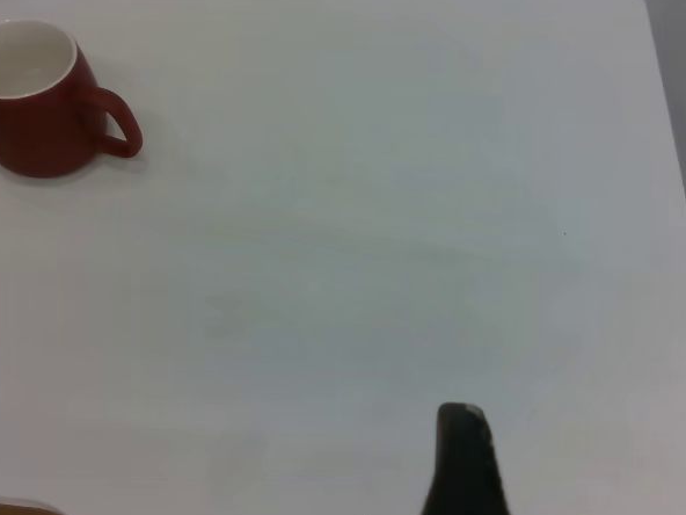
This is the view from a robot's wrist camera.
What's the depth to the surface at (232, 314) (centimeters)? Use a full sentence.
Along the camera's viewing axis, the surface at (232, 314) is 50.8 centimeters out.
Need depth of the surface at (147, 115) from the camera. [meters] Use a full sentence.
The surface at (147, 115) appears at a camera distance of 0.596 meters.
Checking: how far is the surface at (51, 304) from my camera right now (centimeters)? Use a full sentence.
The surface at (51, 304) appears at a camera distance of 50.2 centimeters.
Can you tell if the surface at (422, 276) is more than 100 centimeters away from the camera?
No
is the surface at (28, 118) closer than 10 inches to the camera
No
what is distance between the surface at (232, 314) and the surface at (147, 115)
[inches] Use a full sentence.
Measured point to point, the surface at (232, 314) and the surface at (147, 115) are 7.9 inches apart.
